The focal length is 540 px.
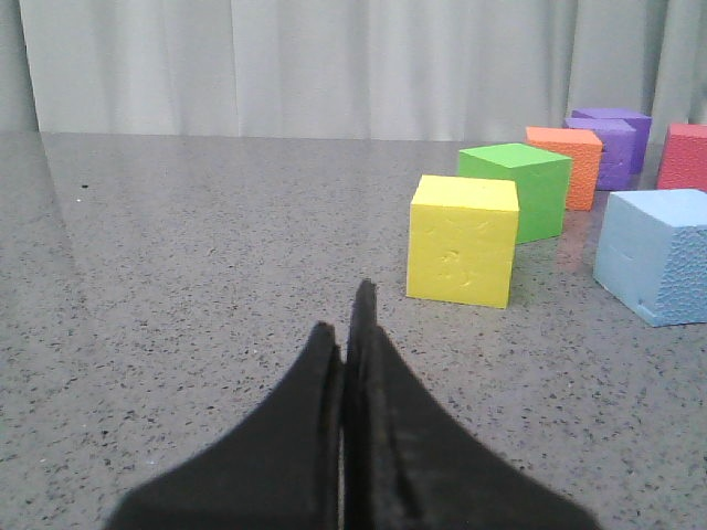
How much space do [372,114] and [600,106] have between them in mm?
295

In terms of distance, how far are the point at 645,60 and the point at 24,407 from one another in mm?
742

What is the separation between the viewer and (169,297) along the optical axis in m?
0.331

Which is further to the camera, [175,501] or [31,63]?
[31,63]

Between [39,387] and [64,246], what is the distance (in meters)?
0.176

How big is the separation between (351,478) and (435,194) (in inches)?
9.44

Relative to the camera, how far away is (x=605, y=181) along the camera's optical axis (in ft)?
1.730

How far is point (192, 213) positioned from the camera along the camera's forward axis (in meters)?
0.471

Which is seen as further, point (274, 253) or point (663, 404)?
point (274, 253)

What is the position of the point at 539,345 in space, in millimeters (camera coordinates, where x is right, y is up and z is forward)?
(97, -55, 284)

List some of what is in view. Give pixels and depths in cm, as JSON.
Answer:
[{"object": "yellow cube", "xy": [463, 239], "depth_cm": 30.8}]

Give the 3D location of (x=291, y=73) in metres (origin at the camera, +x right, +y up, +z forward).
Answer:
(-0.085, 0.225, 0.731)

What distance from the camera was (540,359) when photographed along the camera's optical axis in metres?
0.273

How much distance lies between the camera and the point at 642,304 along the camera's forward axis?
310mm

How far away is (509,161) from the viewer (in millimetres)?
393

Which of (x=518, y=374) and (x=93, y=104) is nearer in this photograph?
(x=518, y=374)

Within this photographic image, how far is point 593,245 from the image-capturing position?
0.407m

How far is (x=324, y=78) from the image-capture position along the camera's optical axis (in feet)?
2.399
